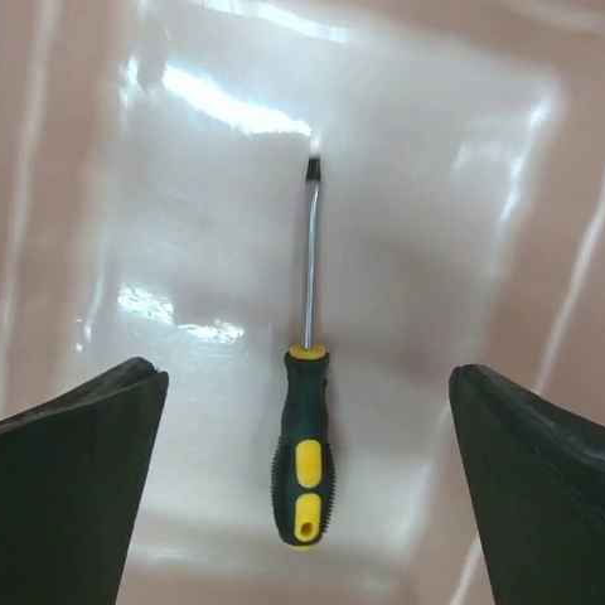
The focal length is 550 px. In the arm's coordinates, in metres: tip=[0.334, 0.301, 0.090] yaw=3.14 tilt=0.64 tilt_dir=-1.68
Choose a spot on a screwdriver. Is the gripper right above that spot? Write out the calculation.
Screwdriver: pixel (301, 469)
Where the gripper would land: (292, 305)
Gap right in the picture ≈ 0.002 m
Gap up in the picture ≈ -0.061 m
Picture right, in the arm's axes = (cos(yaw), sin(yaw)) = (cos(3.14), sin(3.14)) = (-1.000, 0.002)
Picture up, in the arm's axes = (-sin(yaw), cos(yaw)) = (-0.002, -1.000)
Move = gap right × picture right + gap up × picture up = 0.002 × (-1.000, 0.002) + (-0.061) × (-0.002, -1.000) = (-0.002, 0.061) m
Target = tip + move = (0.334, 0.301) + (-0.002, 0.061) = (0.332, 0.362) m
Length of the move = √((-0.002)² + 0.061²) = 0.061 m
Lined up (within 0.02 m)? 0.061 ≥ 0.02, so no
